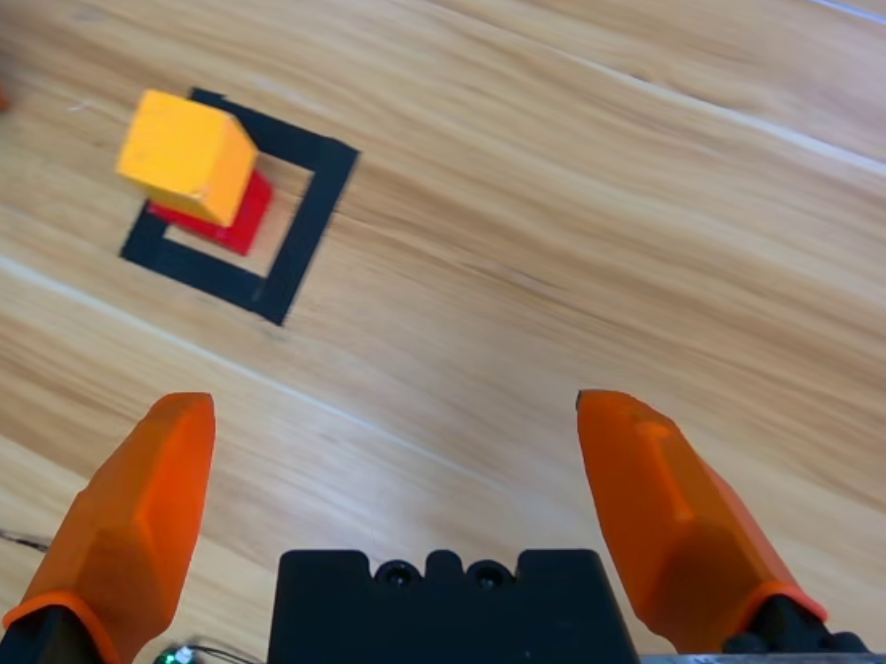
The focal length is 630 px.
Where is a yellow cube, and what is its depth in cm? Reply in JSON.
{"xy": [190, 155], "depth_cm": 26.1}
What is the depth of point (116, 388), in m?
0.344
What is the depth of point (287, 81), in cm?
34.0
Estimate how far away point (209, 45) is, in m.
0.346
